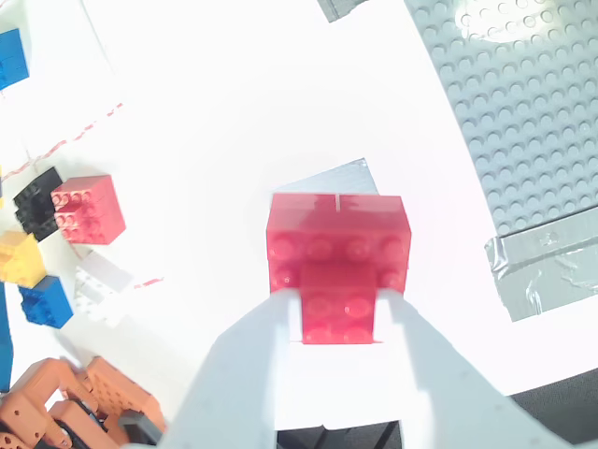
**Question:** Work out which of the red brick at column 338, row 263 and pixel column 16, row 344 is closer to the camera. Reply in plain English.
**Answer:** The red brick at column 338, row 263 is closer.

**Question:** What's the depth of pixel column 11, row 191 in this frame? Reply in plain English.
**Answer:** 27.0 centimetres, roughly.

**Question:** How far does the camera sit from pixel column 246, row 93? Reply in plain English.
**Answer:** Maybe 21.3 centimetres.

**Question:** Based on this photo, what's the distance between pixel column 246, row 93 and the red brick at column 338, row 263? Reply in plain English.
**Answer:** About 12.1 centimetres apart.

**Question:** Estimate the real-world distance between pixel column 96, row 21 and pixel column 559, row 25. Reply in plain English.
**Answer:** Roughly 20.9 centimetres in a straight line.

**Question:** Work out which of pixel column 559, row 25 and pixel column 111, row 24 is closer to the camera. Reply in plain English.
**Answer:** Pixel column 559, row 25 is nearer the lens.

**Question:** If I'm looking through this camera, how far away is pixel column 7, row 118? Reply in plain English.
**Answer:** Roughly 24.6 centimetres from the viewpoint.

**Question:** Taking 10 centimetres as the threshold, is pixel column 96, row 21 beyond it from the camera? Yes or no?
**Answer:** Yes.

